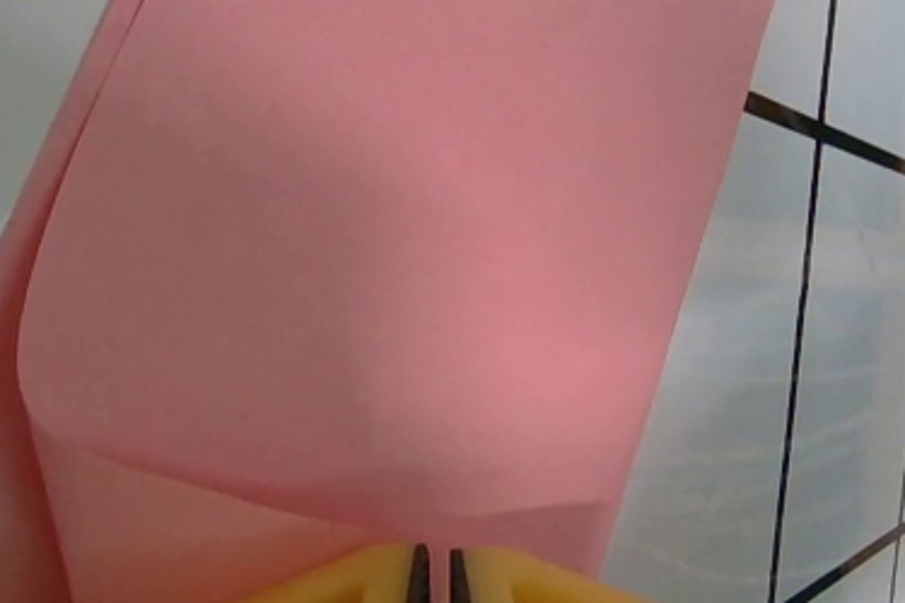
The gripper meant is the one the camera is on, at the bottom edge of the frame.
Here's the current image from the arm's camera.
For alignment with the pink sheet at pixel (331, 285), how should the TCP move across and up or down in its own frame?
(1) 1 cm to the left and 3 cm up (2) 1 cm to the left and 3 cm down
1
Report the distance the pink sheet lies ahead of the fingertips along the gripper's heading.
1 cm
